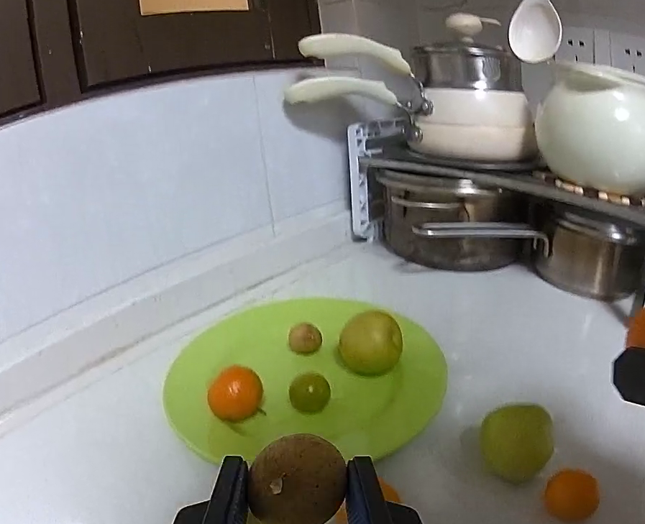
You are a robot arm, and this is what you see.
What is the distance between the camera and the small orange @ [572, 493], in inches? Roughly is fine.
8 inches
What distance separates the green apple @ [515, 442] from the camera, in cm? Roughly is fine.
22 centimetres
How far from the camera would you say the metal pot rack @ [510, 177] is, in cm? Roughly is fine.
44 centimetres
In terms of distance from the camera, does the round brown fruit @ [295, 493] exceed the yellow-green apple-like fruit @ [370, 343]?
no
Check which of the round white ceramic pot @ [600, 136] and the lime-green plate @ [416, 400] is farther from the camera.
the round white ceramic pot
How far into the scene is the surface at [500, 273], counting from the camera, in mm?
514 millimetres
